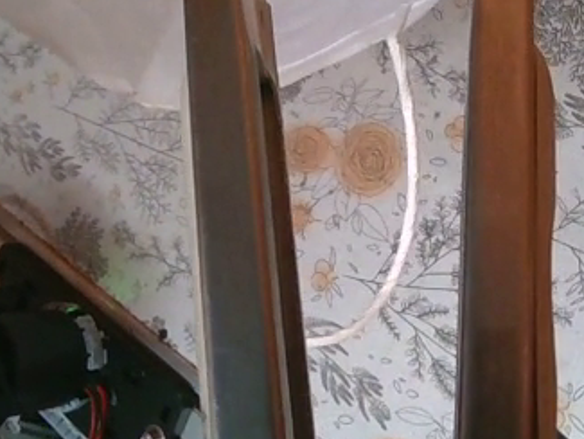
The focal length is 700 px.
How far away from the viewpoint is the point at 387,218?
361 millimetres

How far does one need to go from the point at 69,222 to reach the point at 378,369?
0.838ft

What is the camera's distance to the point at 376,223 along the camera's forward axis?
365mm

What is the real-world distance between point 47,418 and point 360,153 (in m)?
0.285

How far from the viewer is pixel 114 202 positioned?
478 mm

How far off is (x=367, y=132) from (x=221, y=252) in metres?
0.298

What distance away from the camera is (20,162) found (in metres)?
0.537

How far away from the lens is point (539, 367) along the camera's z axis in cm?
7.4

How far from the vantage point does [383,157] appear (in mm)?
365

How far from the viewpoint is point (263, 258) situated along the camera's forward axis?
7.9cm

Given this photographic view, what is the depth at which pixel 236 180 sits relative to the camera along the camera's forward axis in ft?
0.267

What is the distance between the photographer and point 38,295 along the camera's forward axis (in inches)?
19.46

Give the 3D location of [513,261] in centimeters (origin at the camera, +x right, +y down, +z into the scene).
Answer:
(2.4, 0.5, 7.5)

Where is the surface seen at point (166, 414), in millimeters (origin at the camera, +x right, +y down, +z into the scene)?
(-74, 117, 428)

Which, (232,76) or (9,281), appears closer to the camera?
(232,76)

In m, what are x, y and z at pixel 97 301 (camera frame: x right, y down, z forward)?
(-0.126, 0.054, 0.476)

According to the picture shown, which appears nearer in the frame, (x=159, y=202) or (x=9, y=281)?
(x=159, y=202)

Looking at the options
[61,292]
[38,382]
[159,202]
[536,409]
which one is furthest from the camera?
[61,292]

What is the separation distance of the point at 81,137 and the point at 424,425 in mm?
306

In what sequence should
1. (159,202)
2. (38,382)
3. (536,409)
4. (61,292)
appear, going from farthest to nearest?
(61,292), (159,202), (38,382), (536,409)

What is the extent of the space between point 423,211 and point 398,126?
0.153 ft

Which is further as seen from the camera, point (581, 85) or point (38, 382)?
point (38, 382)

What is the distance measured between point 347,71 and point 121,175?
17.9cm
